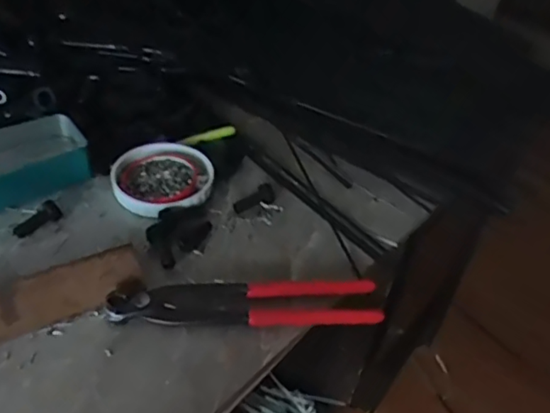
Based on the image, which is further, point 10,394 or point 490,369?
point 490,369

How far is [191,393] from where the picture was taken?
14.58 inches

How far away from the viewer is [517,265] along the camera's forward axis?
125.5cm

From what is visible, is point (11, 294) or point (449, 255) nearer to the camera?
point (11, 294)

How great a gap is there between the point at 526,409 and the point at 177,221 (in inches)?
46.06

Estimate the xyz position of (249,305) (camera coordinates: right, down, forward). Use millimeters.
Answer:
(-19, 72, 415)

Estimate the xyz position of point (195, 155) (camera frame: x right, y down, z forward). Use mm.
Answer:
(-75, -48, 539)

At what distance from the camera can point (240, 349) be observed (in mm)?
396

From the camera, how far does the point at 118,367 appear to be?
378 millimetres

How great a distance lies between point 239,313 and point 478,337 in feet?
3.617

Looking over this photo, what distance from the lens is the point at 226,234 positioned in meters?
0.484

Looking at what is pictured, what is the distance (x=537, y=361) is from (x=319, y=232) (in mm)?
1090

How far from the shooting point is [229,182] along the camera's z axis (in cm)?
54.0

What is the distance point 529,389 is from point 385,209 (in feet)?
3.383

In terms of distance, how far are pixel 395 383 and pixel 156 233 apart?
0.978 metres

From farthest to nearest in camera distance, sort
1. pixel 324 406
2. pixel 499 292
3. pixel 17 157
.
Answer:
1. pixel 499 292
2. pixel 324 406
3. pixel 17 157

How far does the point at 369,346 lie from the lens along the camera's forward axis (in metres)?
1.113

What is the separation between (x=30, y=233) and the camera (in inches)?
18.43

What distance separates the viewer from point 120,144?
565 millimetres

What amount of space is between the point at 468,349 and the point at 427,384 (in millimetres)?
137

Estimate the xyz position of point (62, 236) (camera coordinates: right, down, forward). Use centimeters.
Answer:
(-17.6, 2.5, 47.0)

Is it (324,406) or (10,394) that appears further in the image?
(324,406)

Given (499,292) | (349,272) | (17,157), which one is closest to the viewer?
(349,272)
